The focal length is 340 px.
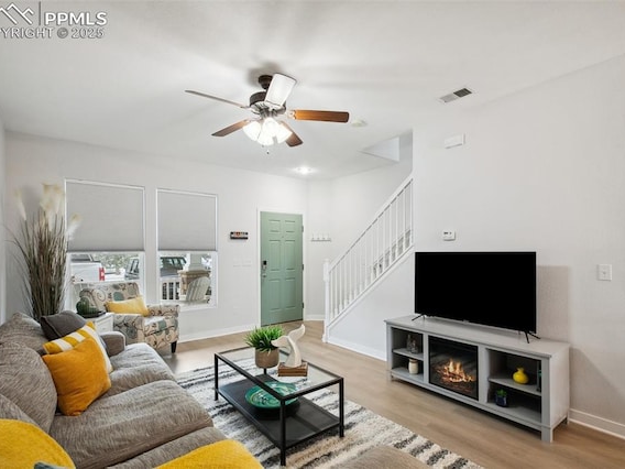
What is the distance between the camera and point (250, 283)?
5893 millimetres

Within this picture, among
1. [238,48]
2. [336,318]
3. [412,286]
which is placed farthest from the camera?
[336,318]

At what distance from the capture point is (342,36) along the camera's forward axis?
2185mm

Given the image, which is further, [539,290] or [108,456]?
[539,290]

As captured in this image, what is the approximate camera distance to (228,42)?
2.26 meters

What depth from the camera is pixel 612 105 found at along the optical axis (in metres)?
2.46

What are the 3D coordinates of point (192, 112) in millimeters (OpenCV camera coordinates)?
(-1196, -1210, 3453)

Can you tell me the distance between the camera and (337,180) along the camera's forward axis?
260 inches

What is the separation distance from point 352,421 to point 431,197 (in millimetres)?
2294

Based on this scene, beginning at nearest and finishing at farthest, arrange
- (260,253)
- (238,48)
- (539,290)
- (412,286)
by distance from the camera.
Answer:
(238,48) → (539,290) → (412,286) → (260,253)

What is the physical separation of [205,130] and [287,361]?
108 inches

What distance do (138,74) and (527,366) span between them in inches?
154

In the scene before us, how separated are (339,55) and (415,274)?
2.16 m

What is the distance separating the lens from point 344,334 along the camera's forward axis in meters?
4.67

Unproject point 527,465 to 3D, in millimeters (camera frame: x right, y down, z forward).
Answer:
(1344, 1440, 2109)

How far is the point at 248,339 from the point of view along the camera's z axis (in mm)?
2813

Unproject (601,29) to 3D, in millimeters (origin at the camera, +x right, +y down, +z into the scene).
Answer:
(1818, -1290, 2113)

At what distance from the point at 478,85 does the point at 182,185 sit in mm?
4099

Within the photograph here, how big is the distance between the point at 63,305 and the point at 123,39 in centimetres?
342

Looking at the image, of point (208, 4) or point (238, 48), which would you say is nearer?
point (208, 4)

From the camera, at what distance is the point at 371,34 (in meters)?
2.16

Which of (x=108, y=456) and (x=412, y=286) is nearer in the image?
(x=108, y=456)

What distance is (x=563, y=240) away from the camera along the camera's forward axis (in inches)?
106
